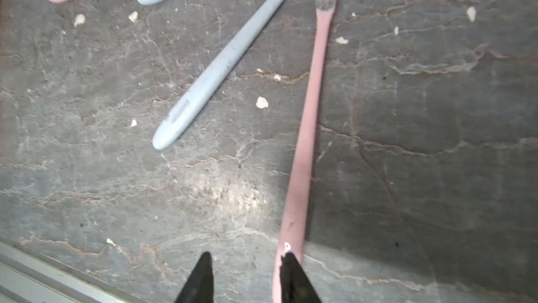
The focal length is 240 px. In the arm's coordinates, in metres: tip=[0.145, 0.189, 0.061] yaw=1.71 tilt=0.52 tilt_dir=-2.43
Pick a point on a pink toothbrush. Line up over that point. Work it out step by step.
Pink toothbrush: at (292, 230)
Spot straight below the gripper: (278, 212)
Error right in the picture ≈ 0.009 m
Error up in the picture ≈ -0.008 m
Picture right, in the arm's axes = (cos(yaw), sin(yaw)) = (cos(1.71), sin(1.71)) = (-0.139, 0.990)
Picture up, in the arm's axes = (-sin(yaw), cos(yaw)) = (-0.990, -0.139)
Move = error right * picture right + error up * picture up = 0.009 * (-0.139, 0.990) + (-0.008) * (-0.990, -0.139) = (0.007, 0.010) m
Goal = tip + move = (0.145, 0.189) + (0.007, 0.010) = (0.152, 0.199) m
Length of the move = sqrt(0.007^2 + 0.010^2) = 0.012 m
Lined up before moving (within 0.02 m)? 0.012 < 0.02, so yes
